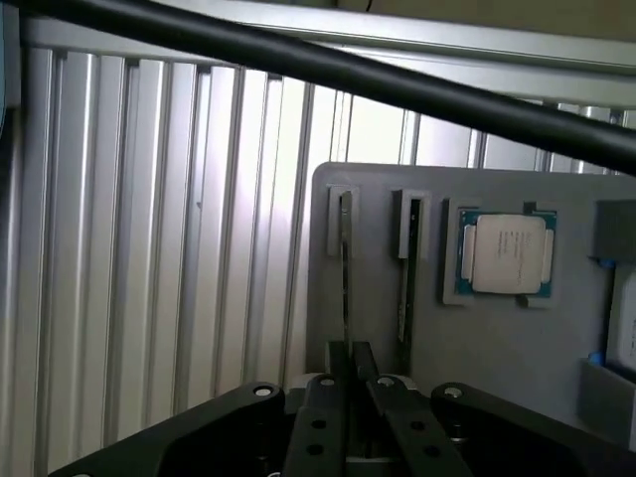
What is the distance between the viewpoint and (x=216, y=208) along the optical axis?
224 mm

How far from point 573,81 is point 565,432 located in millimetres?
215

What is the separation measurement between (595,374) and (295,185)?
0.646ft

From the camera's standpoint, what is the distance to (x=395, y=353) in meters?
0.222

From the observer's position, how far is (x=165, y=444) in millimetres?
79

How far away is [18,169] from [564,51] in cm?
31.7

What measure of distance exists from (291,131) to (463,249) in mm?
115

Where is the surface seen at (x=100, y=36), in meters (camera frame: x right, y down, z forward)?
(-0.120, -0.115, 0.215)

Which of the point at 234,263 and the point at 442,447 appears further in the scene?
the point at 234,263

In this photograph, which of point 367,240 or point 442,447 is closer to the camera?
point 442,447

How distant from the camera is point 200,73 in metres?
0.220

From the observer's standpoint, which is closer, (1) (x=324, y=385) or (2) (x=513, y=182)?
(1) (x=324, y=385)

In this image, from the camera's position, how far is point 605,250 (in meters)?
0.210

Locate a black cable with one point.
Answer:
(349,76)

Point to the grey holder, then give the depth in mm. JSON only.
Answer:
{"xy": [497, 349], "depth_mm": 223}

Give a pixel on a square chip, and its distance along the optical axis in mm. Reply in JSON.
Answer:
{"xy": [507, 252], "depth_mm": 206}

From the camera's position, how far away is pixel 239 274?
226 mm

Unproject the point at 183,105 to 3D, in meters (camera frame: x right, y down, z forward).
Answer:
(-0.076, -0.078, 0.220)

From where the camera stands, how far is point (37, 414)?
227mm

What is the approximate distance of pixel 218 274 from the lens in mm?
226
